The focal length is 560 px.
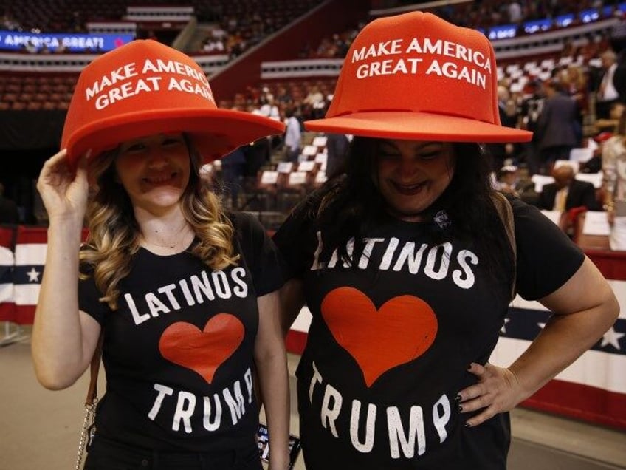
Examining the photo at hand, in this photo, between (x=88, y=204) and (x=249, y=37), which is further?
(x=249, y=37)

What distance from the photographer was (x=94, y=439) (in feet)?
4.37

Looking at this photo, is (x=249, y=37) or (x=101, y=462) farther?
(x=249, y=37)

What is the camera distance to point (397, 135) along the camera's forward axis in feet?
3.47

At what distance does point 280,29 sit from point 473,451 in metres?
21.6

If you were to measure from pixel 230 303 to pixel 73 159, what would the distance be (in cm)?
48

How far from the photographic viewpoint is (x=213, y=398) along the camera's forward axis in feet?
4.26

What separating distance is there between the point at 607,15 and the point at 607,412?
13366mm

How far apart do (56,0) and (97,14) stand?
7.17 feet

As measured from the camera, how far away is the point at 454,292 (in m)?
1.17

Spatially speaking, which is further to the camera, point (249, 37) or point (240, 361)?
point (249, 37)

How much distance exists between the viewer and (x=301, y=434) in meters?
1.35

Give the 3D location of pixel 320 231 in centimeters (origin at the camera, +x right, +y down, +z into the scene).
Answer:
(2, -1, 134)

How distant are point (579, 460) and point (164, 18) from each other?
23.6 m

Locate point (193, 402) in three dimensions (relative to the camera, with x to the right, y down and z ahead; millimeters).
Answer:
(-273, 383, 1280)

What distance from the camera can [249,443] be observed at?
1.38 m

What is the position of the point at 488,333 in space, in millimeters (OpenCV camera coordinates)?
(382, 215, 1216)

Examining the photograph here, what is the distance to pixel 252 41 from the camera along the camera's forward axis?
20094mm

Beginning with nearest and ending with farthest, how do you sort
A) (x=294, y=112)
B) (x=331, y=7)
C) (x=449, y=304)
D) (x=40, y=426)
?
(x=449, y=304) < (x=40, y=426) < (x=294, y=112) < (x=331, y=7)

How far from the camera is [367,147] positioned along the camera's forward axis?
1241mm

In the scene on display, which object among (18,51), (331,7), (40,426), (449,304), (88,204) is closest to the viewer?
(449,304)

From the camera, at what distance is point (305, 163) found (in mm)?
9680

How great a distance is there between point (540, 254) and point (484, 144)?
0.99 feet
